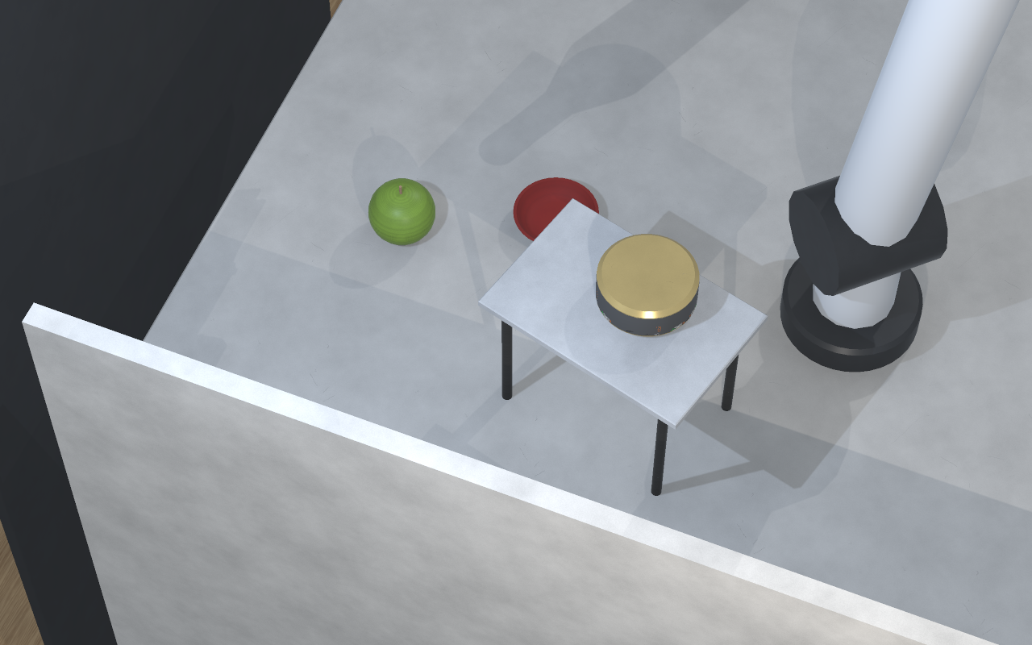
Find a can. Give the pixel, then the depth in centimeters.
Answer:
(647, 285), 205.4 centimeters

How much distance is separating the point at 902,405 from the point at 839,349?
0.07 meters

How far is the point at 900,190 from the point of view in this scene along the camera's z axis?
78.91 inches

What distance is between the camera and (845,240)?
82.05 inches

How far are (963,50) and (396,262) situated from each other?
0.66 meters

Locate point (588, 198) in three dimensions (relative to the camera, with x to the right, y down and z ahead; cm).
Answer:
(6.7, -11.4, 231.1)

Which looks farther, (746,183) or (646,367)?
(746,183)

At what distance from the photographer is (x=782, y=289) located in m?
2.27

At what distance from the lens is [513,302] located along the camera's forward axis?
2086 millimetres

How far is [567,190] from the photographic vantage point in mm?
2321

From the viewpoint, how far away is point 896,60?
6.143ft

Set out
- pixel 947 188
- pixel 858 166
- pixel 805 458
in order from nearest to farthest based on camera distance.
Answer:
1. pixel 858 166
2. pixel 805 458
3. pixel 947 188

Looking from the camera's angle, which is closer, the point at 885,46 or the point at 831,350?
the point at 831,350

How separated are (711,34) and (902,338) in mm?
405

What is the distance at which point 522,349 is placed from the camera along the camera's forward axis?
2236 millimetres

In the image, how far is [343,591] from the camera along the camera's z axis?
7.120 ft

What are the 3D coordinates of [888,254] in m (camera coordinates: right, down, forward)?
(0.312, -0.057, 2.101)

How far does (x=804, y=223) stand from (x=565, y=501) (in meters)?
0.38
